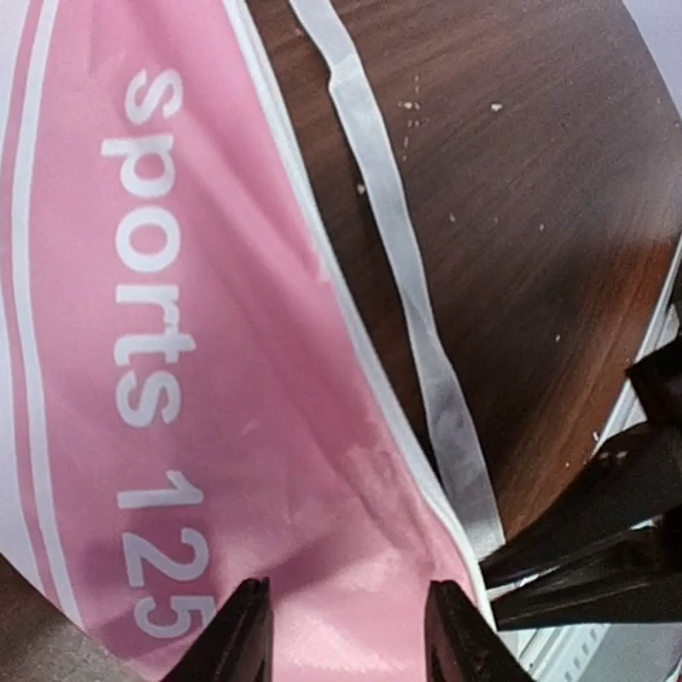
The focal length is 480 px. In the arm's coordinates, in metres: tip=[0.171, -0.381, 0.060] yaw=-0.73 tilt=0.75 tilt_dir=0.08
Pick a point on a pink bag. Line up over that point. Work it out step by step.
Pink bag: pixel (128, 365)
Spot straight below the gripper: (277, 556)
Gap right in the picture ≈ -0.040 m
Gap up in the picture ≈ 0.051 m
Picture right, in the arm's axes = (cos(yaw), sin(yaw)) = (cos(-0.73), sin(-0.73)) = (0.745, -0.667)
Picture up, in the arm's axes = (-sin(yaw), cos(yaw)) = (0.667, 0.745)
Move = gap right × picture right + gap up × picture up = -0.040 × (0.745, -0.667) + 0.051 × (0.667, 0.745) = (0.004, 0.065) m
New position = tip + move = (0.171, -0.381) + (0.004, 0.065) = (0.175, -0.316) m
Distance to move = √(0.004² + 0.065²) = 0.065 m
Lined up before the move (within 0.02 m)? 0.065 ≥ 0.02, so no
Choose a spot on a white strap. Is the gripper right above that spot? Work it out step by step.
White strap: pixel (456, 451)
Spot straight below the gripper: (277, 556)
Gap right in the picture ≈ 0.082 m
Gap up in the picture ≈ 0.024 m
Picture right, in the arm's axes = (cos(yaw), sin(yaw)) = (cos(-0.73), sin(-0.73)) = (0.745, -0.667)
Picture up, in the arm's axes = (-sin(yaw), cos(yaw)) = (0.667, 0.745)
Move = gap right × picture right + gap up × picture up = 0.082 × (0.745, -0.667) + 0.024 × (0.667, 0.745) = (0.077, -0.037) m
New position = tip + move = (0.171, -0.381) + (0.077, -0.037) = (0.248, -0.418) m
Distance to move = √(0.077² + (-0.037)²) = 0.085 m
Lined up (within 0.02 m)? 0.085 ≥ 0.02, so no
